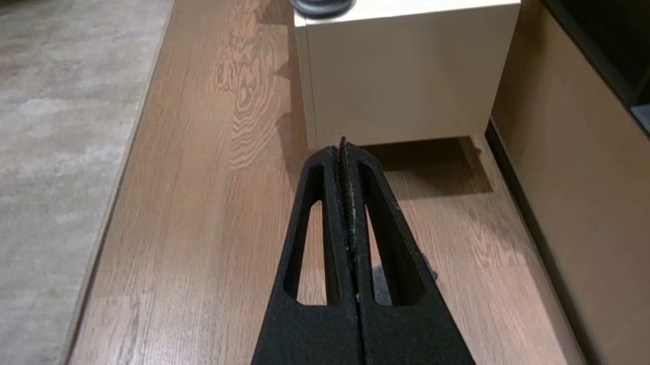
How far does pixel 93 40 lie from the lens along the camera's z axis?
149.4cm

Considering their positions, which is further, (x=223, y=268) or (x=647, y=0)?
(x=223, y=268)

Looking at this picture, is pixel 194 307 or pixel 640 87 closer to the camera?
pixel 640 87

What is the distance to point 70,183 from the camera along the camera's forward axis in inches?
42.31

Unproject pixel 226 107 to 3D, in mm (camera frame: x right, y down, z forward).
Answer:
(-273, -209, 1244)

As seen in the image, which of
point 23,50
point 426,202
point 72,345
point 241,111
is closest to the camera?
point 72,345

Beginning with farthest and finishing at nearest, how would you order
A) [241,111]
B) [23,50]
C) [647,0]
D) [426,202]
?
[23,50] → [241,111] → [426,202] → [647,0]

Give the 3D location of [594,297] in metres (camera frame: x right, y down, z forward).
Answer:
(0.420, 0.179, 0.742)

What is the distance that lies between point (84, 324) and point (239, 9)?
115.7 cm

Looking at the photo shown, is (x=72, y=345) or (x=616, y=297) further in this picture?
(x=72, y=345)

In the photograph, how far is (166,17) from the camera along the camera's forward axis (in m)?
1.569

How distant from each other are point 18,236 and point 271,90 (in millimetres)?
714

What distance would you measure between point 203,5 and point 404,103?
3.448ft

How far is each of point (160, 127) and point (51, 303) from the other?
1.705 feet

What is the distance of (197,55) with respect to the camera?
55.50 inches

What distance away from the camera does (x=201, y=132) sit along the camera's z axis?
46.36 inches

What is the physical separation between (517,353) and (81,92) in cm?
128.2

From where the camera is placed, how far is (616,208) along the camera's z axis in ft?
2.176

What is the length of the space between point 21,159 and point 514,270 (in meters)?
1.184

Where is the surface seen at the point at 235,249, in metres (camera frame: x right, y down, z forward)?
(-0.186, 0.135, 0.940)

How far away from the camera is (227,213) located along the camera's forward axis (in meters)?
1.003

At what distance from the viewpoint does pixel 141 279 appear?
35.59 inches

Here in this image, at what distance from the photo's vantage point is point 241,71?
134.7cm
